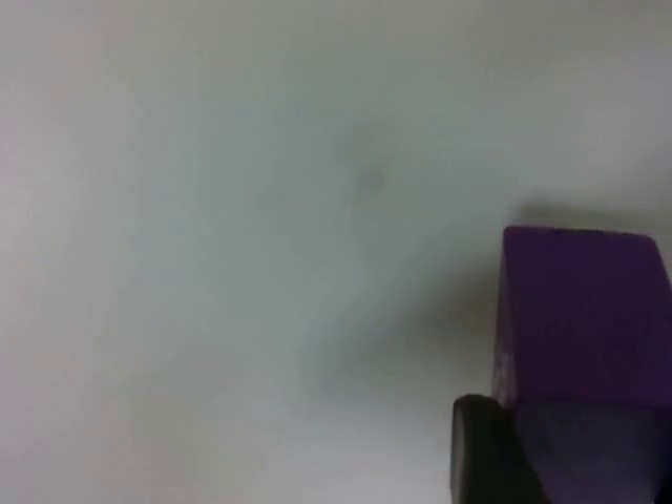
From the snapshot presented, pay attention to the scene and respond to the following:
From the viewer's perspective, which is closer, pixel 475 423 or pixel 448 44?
pixel 475 423

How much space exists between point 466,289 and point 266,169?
0.06 metres

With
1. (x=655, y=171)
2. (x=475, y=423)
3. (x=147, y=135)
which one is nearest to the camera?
(x=475, y=423)

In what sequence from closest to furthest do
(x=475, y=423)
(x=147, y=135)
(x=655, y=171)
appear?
(x=475, y=423) < (x=655, y=171) < (x=147, y=135)

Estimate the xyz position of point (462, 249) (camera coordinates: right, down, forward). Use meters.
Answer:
(0.031, -0.005, 0.155)

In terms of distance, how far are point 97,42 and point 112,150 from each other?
0.03 metres

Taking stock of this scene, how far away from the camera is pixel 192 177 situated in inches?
6.48

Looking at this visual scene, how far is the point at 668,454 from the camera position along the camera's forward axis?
0.383 feet

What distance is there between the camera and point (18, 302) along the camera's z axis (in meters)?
0.17

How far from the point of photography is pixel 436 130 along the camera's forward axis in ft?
0.51

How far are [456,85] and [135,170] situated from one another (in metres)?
0.08

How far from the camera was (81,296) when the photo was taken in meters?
0.17

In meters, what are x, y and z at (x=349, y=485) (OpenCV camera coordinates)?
(0.004, 0.053, 0.159)

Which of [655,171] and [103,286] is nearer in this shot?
[655,171]

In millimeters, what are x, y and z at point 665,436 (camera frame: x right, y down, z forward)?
(56, 28, 110)

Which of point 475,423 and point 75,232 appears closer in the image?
point 475,423

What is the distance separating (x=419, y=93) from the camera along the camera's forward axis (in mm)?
156

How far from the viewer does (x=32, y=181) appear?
0.564 ft

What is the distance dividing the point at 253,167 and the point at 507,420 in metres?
0.09

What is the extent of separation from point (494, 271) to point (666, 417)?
55 mm

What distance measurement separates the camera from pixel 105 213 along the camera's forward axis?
16.9 cm

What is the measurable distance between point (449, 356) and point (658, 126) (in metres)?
0.07

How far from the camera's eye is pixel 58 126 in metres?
0.17
